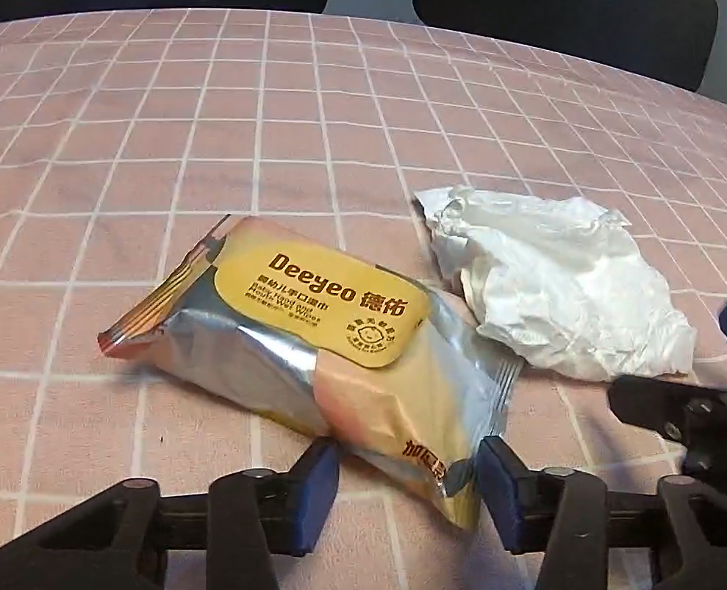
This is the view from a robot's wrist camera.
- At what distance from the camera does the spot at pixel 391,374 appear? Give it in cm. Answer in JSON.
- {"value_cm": 15.6}
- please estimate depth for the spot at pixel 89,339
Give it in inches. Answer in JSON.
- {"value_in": 7.3}
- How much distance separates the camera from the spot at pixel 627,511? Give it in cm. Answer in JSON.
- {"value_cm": 8.4}
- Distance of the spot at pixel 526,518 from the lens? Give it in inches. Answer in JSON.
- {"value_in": 3.9}
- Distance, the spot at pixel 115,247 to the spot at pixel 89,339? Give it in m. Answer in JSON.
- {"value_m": 0.051}
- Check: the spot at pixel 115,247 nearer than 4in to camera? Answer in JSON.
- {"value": false}
